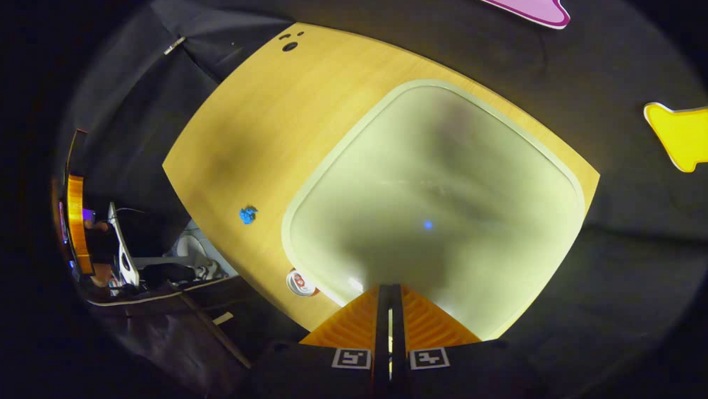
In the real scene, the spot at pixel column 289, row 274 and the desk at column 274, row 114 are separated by 17.0 inches, point to point.
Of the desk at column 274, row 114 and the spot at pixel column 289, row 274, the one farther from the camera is the desk at column 274, row 114.
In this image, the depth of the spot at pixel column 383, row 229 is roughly 6.7 inches.
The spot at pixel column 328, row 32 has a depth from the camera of 21.3 inches.
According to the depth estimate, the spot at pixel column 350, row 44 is 20.3 inches from the camera.
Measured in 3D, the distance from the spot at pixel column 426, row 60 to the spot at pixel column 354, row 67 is 7.3 inches.
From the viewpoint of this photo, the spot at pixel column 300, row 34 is 22.4 inches away.
